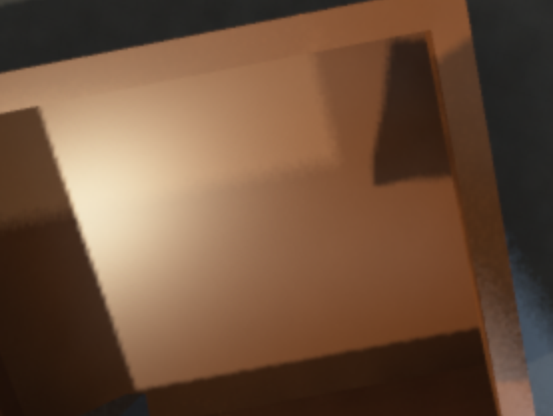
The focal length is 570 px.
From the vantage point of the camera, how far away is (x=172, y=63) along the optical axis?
4.10 inches

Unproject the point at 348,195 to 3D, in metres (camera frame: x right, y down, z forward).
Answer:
(0.021, -0.004, 0.162)

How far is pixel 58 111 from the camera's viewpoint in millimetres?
170

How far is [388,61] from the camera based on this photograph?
0.146m

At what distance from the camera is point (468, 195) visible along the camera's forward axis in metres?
0.101

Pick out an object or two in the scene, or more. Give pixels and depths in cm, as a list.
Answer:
- bin [172,283]: 18.3 cm

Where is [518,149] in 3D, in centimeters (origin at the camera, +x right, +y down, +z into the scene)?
(6.8, -1.6, 14.9)

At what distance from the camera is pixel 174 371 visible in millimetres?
194

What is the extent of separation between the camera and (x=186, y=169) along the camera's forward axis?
169 mm

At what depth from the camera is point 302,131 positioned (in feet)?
0.518

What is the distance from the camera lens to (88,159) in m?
0.174
